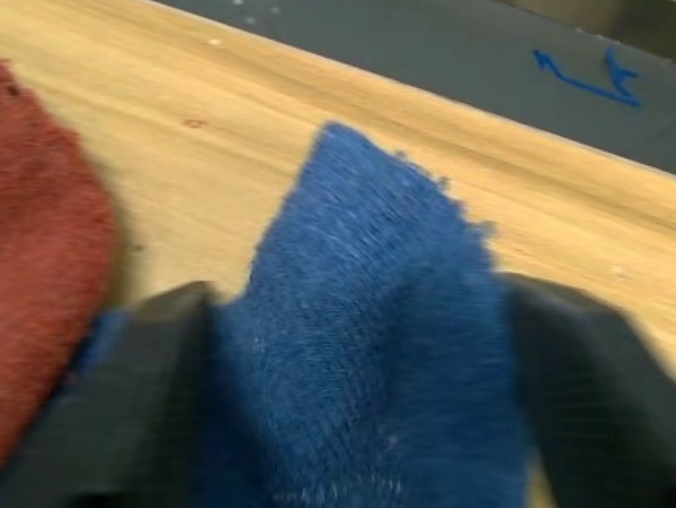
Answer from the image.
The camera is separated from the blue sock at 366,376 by 0.100 metres.
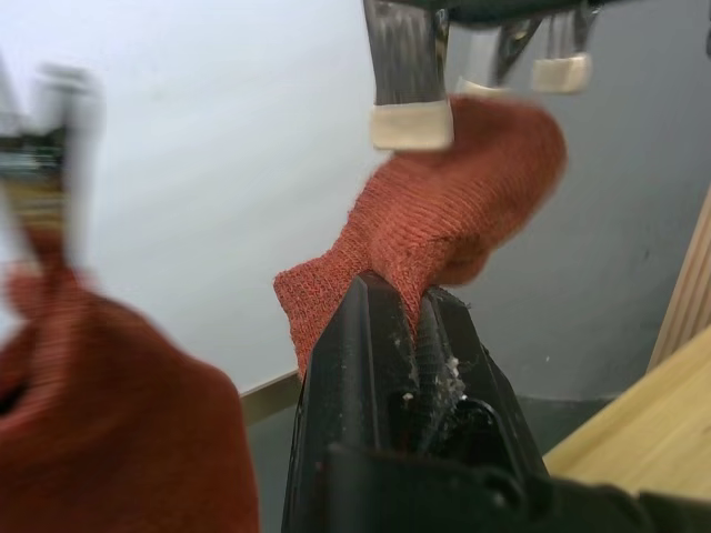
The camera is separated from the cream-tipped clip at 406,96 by 0.102 metres.
